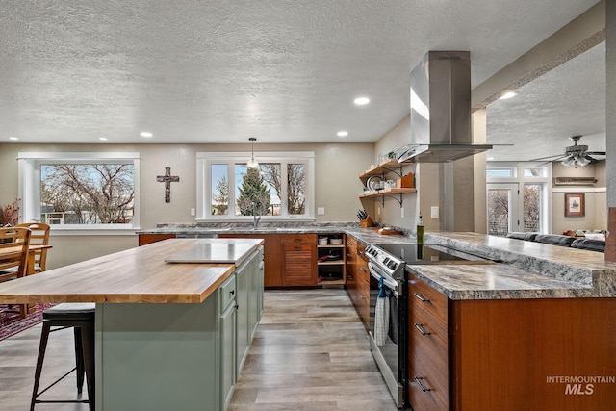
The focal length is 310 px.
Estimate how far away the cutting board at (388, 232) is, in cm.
377.5
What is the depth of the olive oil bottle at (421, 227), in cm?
237.1
